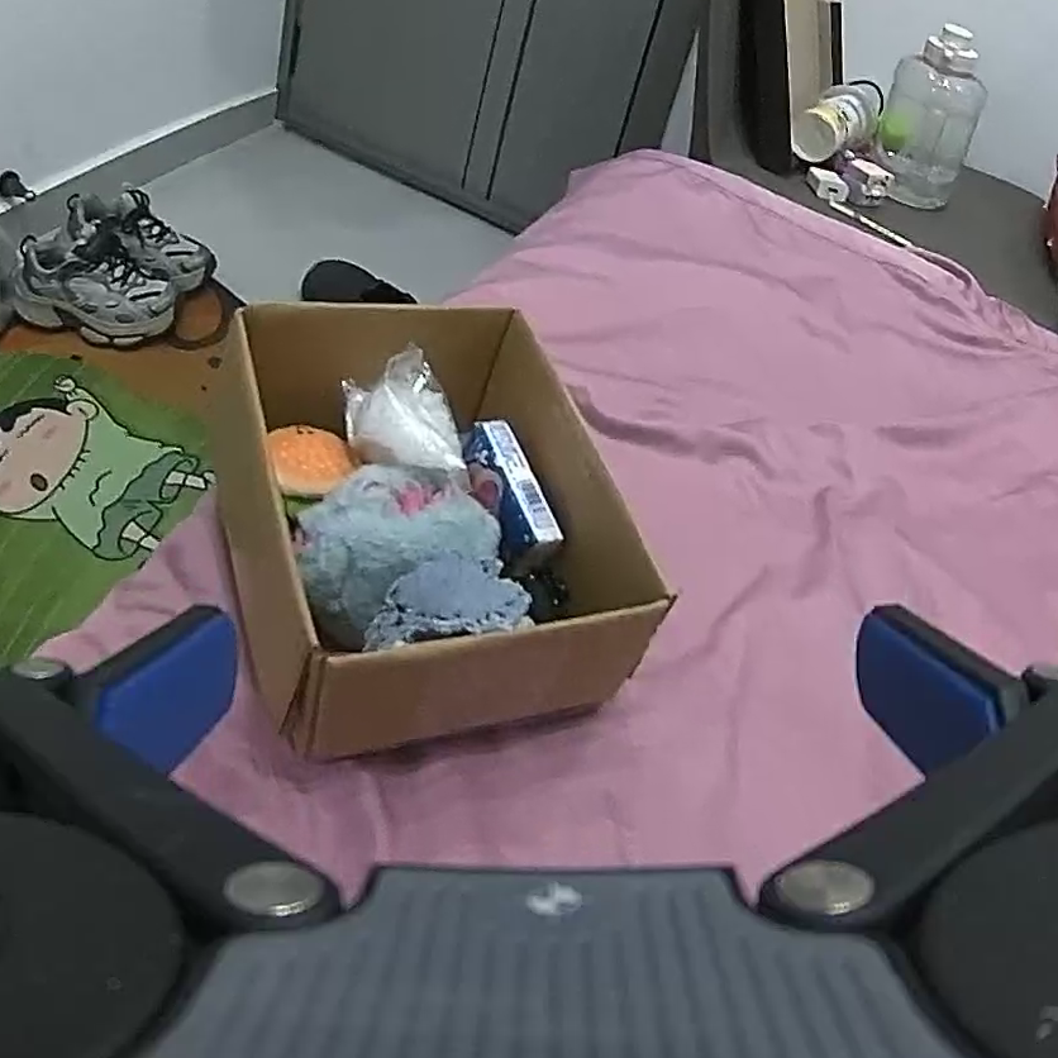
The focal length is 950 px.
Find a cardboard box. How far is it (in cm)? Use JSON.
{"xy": [290, 360], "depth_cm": 47.6}
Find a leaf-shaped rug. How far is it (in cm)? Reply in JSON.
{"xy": [29, 480], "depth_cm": 101.0}
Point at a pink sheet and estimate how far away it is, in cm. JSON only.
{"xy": [824, 428], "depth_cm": 64.1}
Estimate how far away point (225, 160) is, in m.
1.68
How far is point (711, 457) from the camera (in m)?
0.60
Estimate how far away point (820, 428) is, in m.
0.64
